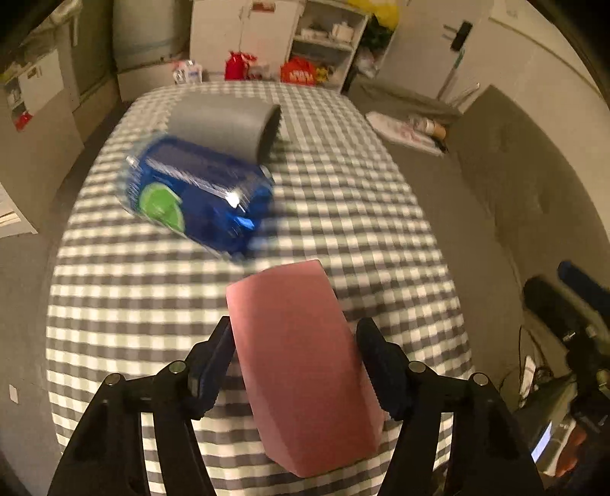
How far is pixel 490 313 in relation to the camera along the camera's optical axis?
46.8cm

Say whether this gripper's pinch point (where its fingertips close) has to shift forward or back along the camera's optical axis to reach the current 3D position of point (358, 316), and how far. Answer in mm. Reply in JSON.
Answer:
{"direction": "forward", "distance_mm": 44}

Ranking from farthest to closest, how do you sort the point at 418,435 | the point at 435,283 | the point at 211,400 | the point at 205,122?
the point at 435,283 > the point at 205,122 > the point at 211,400 > the point at 418,435

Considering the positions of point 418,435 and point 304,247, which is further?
point 304,247

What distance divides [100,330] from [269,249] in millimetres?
154

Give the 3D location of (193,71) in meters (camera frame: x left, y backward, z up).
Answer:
(0.691, -1.070, 1.267)

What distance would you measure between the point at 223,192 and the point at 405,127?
3.310 feet

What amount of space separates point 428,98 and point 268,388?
1224 millimetres

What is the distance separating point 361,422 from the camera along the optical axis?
0.082 m

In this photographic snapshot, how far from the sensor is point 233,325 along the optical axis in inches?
4.25

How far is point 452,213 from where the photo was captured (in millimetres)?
611

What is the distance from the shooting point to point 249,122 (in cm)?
16.9

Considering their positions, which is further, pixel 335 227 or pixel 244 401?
pixel 335 227

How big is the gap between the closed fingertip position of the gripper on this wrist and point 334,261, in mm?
79

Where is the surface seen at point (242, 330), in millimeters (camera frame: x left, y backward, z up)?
(25, -105, -32)

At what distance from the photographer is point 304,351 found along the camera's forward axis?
98 millimetres

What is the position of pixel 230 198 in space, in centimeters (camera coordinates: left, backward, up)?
(3.7, -12.5, 3.5)

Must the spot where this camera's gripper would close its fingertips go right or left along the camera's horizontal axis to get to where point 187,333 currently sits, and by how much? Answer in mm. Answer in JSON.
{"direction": "left", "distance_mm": 75}

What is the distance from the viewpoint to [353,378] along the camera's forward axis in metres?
0.093

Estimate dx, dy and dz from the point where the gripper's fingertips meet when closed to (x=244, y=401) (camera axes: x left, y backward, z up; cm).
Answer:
(3.4, -0.1, -5.7)

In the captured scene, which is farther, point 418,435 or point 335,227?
point 335,227

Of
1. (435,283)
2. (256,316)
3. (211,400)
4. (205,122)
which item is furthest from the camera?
(435,283)

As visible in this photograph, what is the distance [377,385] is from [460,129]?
1189mm

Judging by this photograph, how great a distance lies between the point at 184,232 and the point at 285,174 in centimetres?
13.2

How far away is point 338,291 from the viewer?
0.183 metres

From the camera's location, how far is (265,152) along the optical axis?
8.99 inches

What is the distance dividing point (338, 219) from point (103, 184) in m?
0.254
